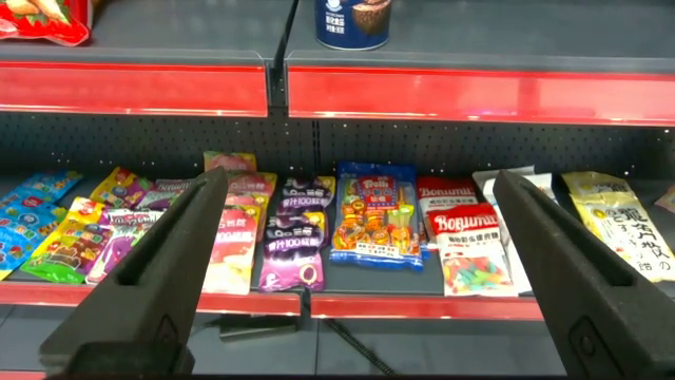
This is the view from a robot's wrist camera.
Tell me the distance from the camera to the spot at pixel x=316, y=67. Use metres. Looking through the camera, the spot at pixel x=316, y=67 is about 0.270 m away.
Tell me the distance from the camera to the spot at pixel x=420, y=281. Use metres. Looking through the camera, the spot at pixel x=420, y=281 is about 0.566 m away.
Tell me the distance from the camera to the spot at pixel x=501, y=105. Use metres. Looking through the camera, the spot at pixel x=501, y=105 is about 0.277 m away.
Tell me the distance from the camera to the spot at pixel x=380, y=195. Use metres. Looking through the camera, the spot at pixel x=380, y=195 is about 0.640 m away.
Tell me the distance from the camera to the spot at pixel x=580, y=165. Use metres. Looking through the camera, the spot at pixel x=580, y=165 is about 0.721 m away.
